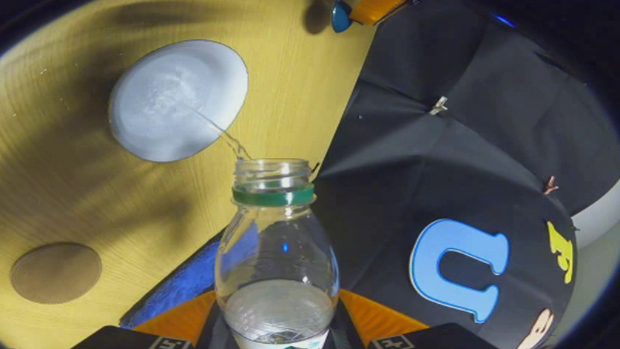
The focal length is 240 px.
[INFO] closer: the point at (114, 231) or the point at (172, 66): the point at (172, 66)
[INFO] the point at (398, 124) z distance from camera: 667 millimetres
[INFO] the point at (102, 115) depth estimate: 109 millimetres
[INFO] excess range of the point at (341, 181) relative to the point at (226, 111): 491 millimetres
